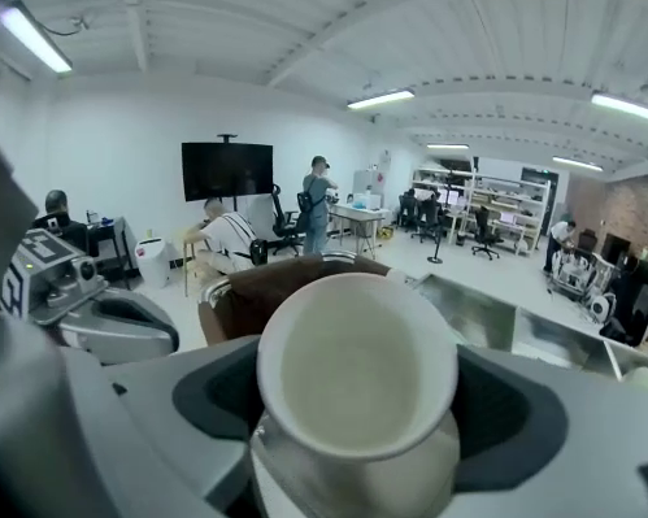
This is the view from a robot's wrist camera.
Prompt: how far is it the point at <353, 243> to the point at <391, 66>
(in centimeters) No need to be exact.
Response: Around 290 cm.

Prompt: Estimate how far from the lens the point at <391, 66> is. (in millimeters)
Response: The depth is 1734 mm.

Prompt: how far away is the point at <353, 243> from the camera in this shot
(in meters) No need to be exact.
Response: Maybe 3.66 m.

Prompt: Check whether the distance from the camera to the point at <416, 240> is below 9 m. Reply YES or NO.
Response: YES

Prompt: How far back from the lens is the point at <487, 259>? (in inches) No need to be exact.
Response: The camera is 117 in from the point at <487, 259>.

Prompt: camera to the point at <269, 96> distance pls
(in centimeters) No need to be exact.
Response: It's 253 cm away.

